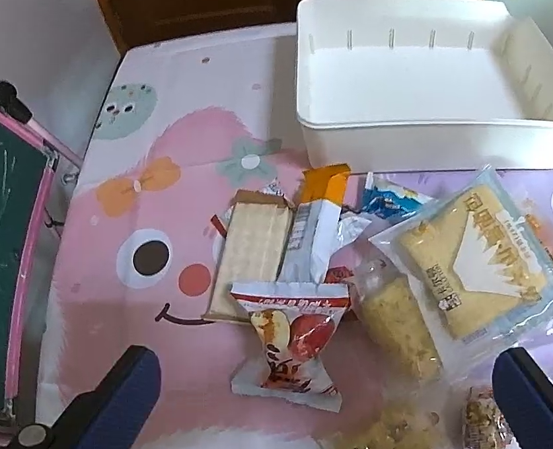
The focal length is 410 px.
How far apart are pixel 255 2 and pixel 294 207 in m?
1.380

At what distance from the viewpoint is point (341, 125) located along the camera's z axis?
0.351 m

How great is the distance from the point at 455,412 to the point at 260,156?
0.332 m

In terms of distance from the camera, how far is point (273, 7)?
1476 millimetres

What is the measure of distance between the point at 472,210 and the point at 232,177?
254mm

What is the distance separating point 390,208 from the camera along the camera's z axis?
1.238 feet

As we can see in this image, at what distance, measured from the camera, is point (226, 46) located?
583 mm

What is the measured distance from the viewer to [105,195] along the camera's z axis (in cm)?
46.6

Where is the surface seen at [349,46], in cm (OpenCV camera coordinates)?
(9.8, -25.3, 53.1)

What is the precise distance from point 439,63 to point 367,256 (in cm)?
31.9

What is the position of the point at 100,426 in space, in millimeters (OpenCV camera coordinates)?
(-40, 44, 76)

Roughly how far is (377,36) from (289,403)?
47.6cm

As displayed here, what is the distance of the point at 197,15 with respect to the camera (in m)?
1.506

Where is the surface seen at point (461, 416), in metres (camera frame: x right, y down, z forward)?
(0.152, 0.162, 0.288)

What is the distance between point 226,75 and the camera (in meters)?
0.544

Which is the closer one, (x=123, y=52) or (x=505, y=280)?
(x=505, y=280)

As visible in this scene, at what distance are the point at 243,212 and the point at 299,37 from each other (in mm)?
210

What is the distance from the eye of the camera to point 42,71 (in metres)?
1.098

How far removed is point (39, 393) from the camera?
1.149ft

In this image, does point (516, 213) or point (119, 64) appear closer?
point (516, 213)

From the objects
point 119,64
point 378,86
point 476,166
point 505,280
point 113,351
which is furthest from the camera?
point 119,64

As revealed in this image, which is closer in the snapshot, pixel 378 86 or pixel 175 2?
pixel 378 86

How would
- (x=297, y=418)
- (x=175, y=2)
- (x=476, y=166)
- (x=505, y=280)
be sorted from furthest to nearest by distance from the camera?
(x=175, y=2) → (x=476, y=166) → (x=297, y=418) → (x=505, y=280)
